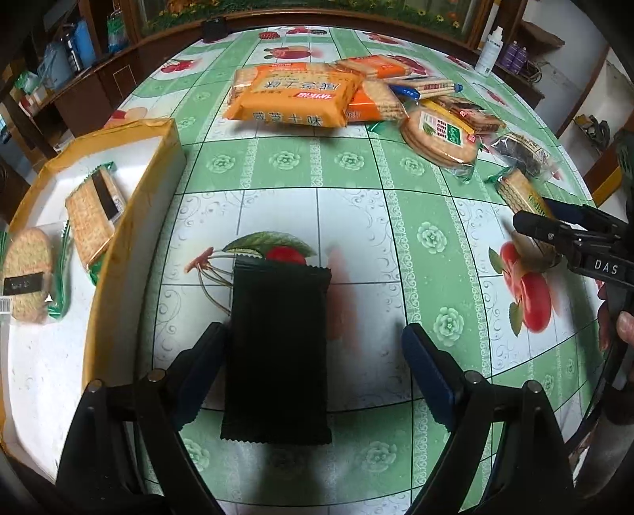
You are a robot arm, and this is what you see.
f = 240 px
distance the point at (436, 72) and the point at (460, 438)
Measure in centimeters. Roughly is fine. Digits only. 49
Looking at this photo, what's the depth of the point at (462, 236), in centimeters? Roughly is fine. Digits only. 15
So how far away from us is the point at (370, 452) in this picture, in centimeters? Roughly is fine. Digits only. 9
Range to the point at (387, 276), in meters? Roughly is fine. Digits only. 0.13
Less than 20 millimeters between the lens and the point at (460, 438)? No
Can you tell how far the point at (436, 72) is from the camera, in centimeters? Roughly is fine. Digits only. 30
